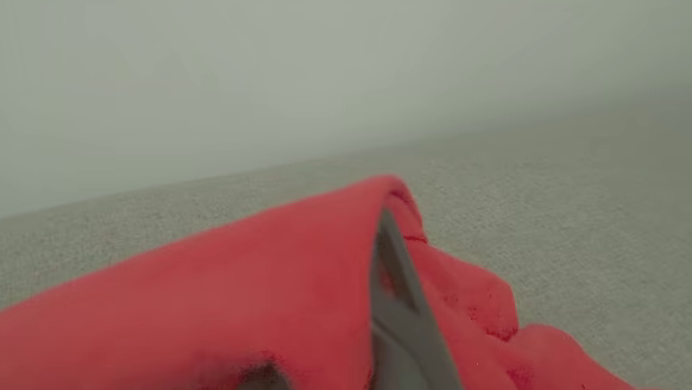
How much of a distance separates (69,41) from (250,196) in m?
0.21

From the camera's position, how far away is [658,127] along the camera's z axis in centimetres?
34.1

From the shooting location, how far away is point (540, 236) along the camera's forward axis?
261mm

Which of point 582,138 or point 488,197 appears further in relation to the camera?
point 582,138

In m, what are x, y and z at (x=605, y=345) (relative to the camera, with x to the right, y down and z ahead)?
(0.093, 0.054, 0.212)

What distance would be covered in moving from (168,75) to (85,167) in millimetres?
104

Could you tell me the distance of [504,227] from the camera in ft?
0.87

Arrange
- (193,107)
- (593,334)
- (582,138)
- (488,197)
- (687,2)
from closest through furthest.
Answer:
(593,334)
(488,197)
(582,138)
(193,107)
(687,2)

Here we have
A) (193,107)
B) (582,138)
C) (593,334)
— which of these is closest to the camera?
(593,334)

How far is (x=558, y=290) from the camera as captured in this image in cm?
23.3

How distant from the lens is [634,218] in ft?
0.89

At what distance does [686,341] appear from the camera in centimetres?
21.3

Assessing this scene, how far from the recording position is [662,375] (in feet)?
0.66

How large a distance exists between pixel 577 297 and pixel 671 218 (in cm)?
7.8

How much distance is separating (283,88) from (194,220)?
0.24 metres

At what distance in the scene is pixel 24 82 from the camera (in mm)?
413

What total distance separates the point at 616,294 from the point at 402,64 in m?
0.34

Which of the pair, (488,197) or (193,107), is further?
(193,107)

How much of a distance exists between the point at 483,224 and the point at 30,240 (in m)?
0.21

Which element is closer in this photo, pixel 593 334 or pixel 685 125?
pixel 593 334

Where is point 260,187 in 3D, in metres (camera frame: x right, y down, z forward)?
(-0.046, -0.004, 0.313)

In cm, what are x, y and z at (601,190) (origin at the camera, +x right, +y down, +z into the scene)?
(12.6, -0.2, 29.0)

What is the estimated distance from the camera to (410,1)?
49.6cm
